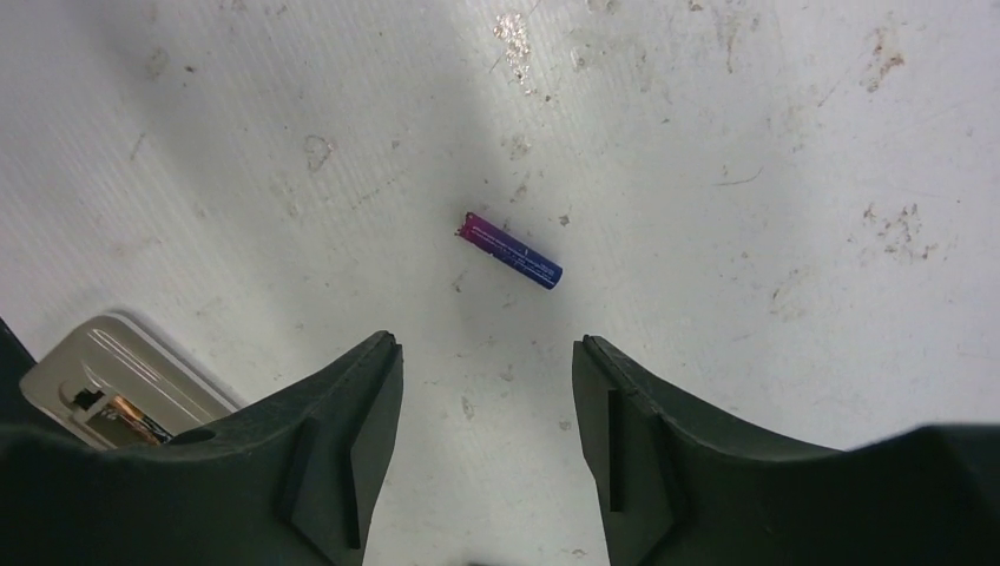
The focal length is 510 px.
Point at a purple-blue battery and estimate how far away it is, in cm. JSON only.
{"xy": [477, 230], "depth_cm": 18.9}
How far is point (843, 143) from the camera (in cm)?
19.4
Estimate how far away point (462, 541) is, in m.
0.252
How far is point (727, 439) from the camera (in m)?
0.074
